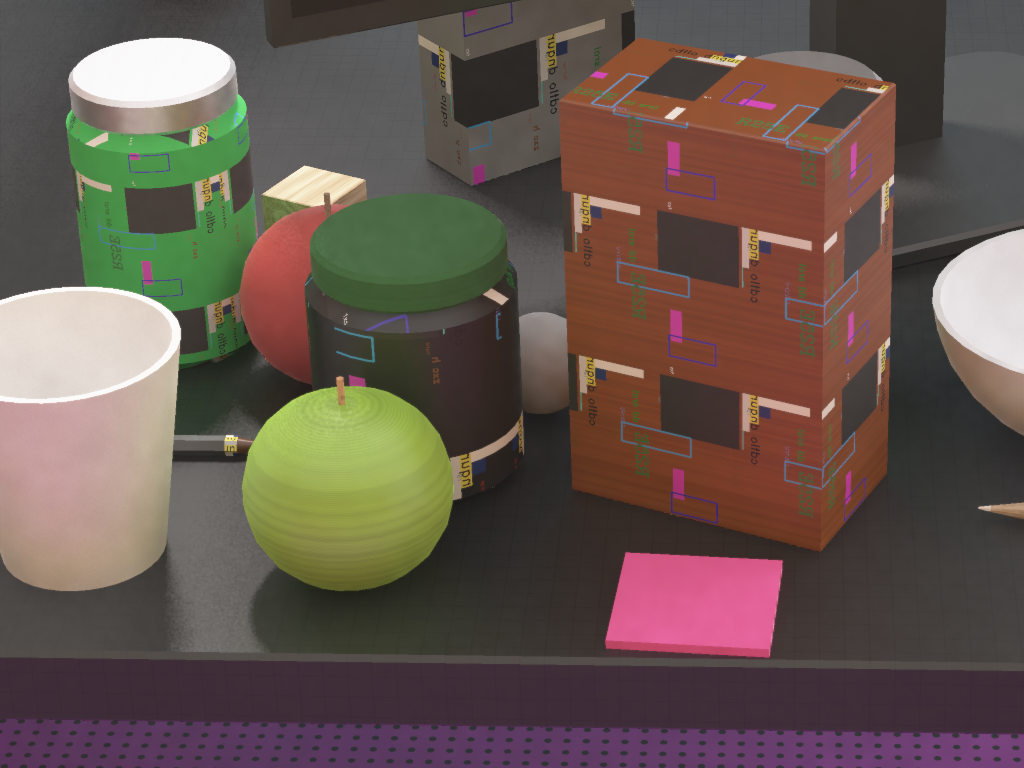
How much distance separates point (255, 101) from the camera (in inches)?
58.91

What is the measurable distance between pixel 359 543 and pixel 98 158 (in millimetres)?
228

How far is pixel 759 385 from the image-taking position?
3.625 feet

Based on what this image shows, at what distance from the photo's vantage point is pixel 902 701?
107.0 cm

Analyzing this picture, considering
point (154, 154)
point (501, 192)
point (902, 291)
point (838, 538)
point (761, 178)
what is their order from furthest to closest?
point (501, 192) > point (902, 291) > point (154, 154) > point (838, 538) > point (761, 178)

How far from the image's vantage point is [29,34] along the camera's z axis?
62.22 inches

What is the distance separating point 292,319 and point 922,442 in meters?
0.248

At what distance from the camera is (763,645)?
1.070 meters

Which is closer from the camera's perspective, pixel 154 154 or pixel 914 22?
pixel 154 154

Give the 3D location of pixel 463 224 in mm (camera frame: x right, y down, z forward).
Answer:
(-18, -59, 1149)

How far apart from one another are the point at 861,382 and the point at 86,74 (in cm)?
33.6

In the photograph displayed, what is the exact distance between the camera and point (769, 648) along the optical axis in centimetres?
106.8

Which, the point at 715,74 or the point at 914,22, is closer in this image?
the point at 715,74

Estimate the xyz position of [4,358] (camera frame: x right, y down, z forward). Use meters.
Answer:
(-0.186, -0.009, 1.141)

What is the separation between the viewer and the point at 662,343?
44.01 inches

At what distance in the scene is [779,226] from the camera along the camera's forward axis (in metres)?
1.070

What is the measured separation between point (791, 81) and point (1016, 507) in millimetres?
179

